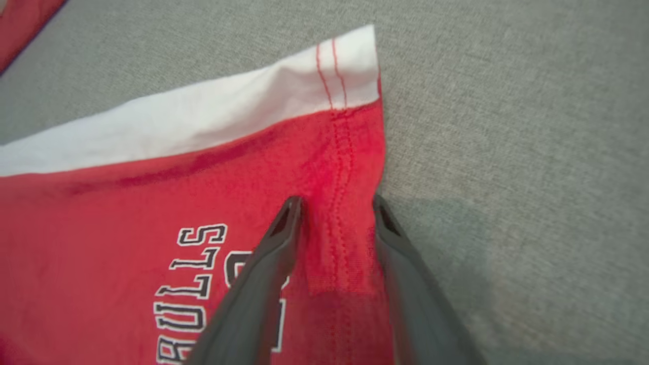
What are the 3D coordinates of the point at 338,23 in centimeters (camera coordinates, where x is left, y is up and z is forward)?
(-0.7, 8.4, 13.1)

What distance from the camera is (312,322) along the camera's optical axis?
10.3 cm

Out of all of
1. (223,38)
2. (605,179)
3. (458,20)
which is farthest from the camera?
(223,38)

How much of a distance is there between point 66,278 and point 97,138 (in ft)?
0.290

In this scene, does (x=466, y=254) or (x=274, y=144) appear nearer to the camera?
(x=466, y=254)

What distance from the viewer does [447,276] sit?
9.8 cm

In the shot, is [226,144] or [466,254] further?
[226,144]

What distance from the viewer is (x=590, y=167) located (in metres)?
0.095

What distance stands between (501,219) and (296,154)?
0.093 meters

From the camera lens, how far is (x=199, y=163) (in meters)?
0.137

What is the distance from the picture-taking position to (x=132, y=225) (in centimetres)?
14.0

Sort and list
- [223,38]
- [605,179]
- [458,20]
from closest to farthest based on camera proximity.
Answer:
[605,179] < [458,20] < [223,38]

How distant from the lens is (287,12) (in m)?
0.140

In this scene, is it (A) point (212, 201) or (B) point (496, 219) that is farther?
(A) point (212, 201)

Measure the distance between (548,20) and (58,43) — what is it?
1.083 ft

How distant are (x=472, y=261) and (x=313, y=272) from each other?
65mm

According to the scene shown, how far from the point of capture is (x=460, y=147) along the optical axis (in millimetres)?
106

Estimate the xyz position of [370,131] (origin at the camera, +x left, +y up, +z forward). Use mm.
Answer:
(-21, 23, 116)

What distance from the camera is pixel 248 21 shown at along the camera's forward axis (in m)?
0.144

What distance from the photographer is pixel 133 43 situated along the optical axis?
0.162 metres

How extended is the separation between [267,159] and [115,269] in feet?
0.358

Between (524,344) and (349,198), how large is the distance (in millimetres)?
85

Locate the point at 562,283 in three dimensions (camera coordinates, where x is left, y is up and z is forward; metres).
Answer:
(-0.089, -0.038, 0.090)
